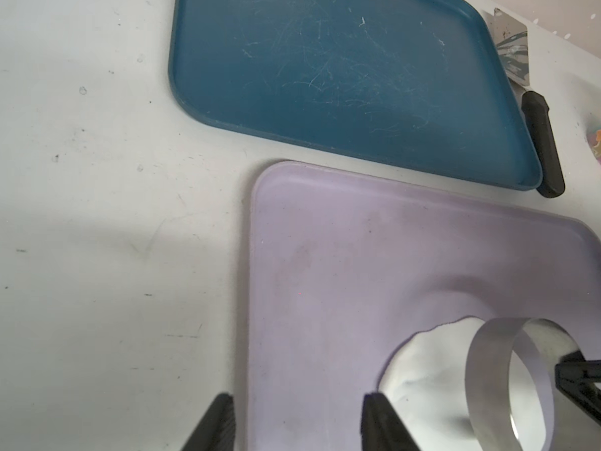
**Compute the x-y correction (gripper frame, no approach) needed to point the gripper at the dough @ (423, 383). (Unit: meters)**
right: 0.081 m / down: 0.103 m

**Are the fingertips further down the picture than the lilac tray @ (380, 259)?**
yes

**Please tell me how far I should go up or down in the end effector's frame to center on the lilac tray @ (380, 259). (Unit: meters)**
down: 0.051 m

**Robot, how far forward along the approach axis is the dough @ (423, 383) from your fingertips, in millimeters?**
~88 mm

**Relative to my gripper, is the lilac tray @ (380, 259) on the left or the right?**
right

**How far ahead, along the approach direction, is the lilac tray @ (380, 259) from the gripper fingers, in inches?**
~5.7 in

